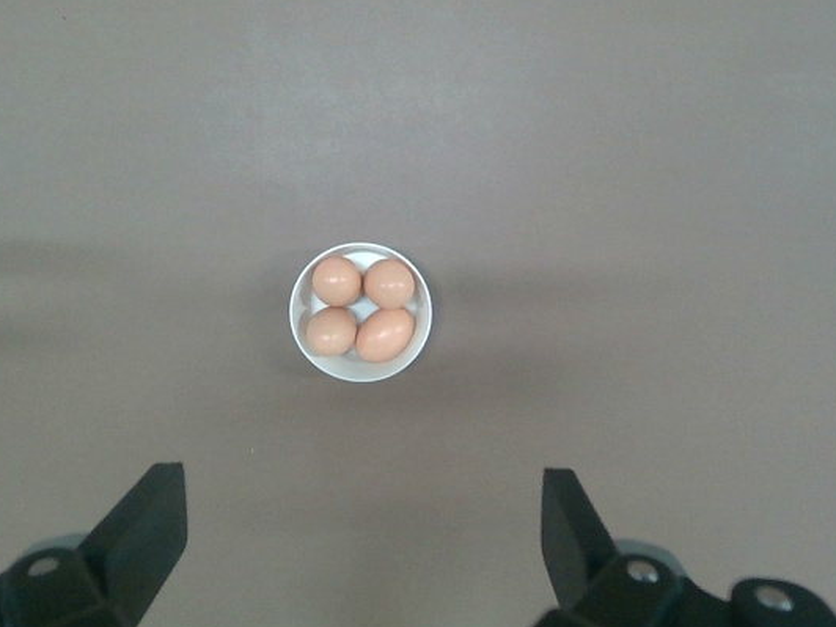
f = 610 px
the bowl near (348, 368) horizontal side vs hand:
Left.
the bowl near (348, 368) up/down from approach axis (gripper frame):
Down: 7.2 centimeters.
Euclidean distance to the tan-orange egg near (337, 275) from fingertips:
34.2 centimeters.
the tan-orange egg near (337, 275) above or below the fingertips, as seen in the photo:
Above.
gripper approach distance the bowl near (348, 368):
35.1 centimeters.
